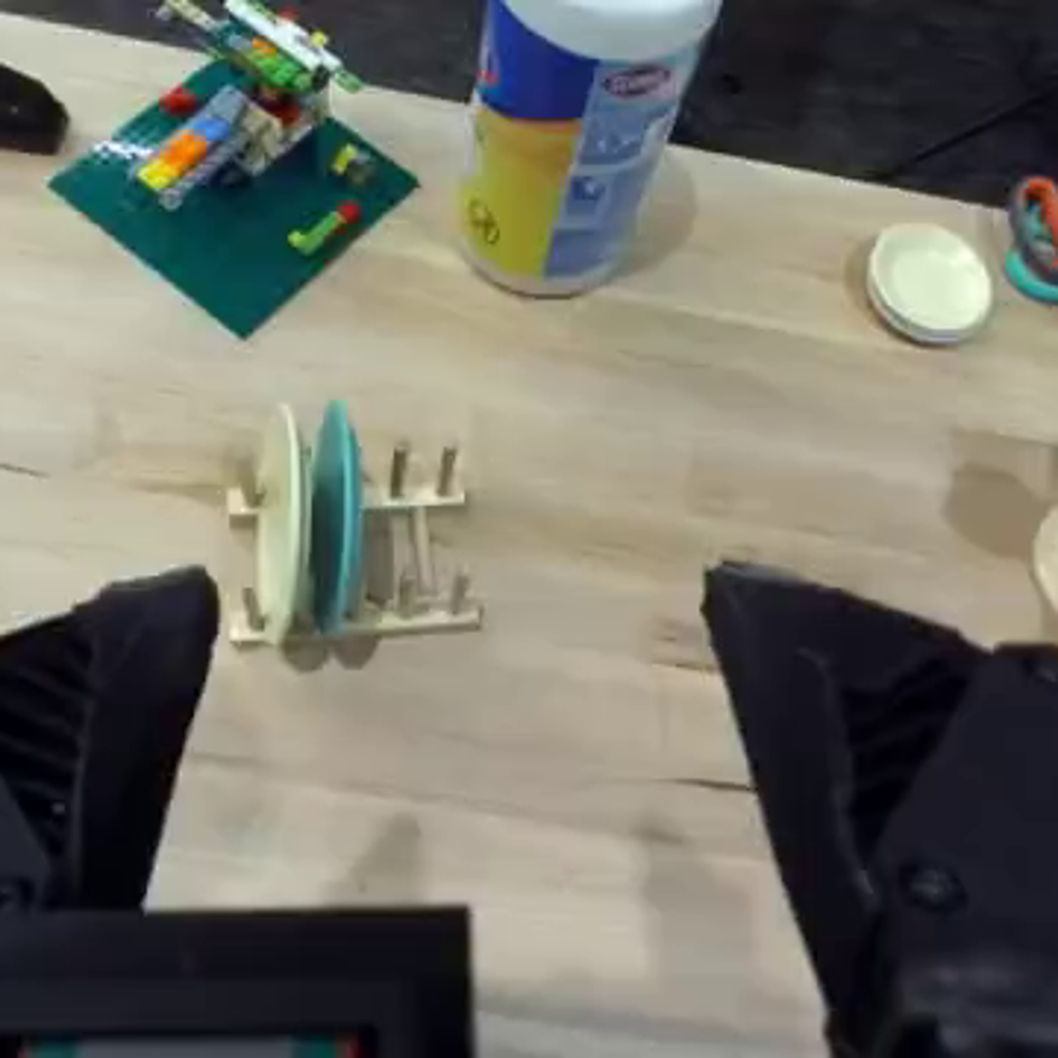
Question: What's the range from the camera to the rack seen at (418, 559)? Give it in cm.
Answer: 57.4

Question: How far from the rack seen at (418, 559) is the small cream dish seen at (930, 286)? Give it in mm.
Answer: 370

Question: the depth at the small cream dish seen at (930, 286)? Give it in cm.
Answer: 67.1

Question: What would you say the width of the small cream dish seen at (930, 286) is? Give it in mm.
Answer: 82

